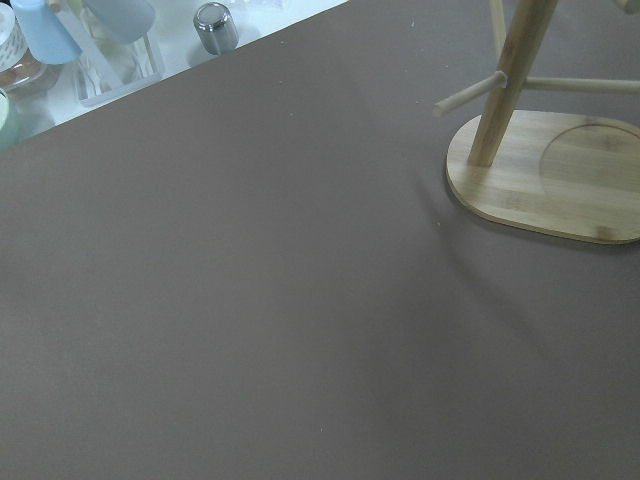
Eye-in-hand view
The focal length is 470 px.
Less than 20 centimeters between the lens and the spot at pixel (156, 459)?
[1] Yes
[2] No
[2] No
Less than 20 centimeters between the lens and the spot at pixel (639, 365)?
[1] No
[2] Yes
[1] No
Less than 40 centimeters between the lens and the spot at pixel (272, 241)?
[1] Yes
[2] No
[2] No
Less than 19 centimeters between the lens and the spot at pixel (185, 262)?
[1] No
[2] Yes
[1] No
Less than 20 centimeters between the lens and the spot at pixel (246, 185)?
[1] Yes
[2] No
[2] No
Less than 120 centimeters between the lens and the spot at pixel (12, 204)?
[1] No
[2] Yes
[2] Yes
